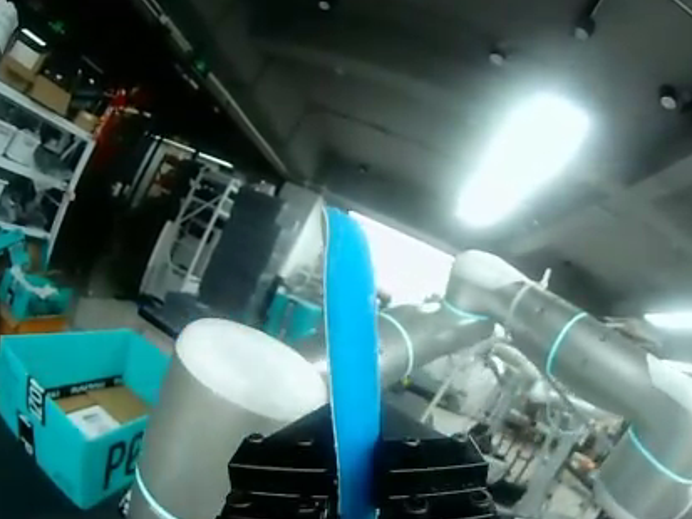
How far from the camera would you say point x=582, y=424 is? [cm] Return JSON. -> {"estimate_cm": 142.3}
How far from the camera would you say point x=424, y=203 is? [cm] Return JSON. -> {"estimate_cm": 592.0}
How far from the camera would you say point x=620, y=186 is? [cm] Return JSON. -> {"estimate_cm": 226.3}
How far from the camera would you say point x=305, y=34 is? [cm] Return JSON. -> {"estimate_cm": 296.0}
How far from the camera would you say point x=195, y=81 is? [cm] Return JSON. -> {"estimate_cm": 360.6}
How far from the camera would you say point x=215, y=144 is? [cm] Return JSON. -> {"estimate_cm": 482.4}
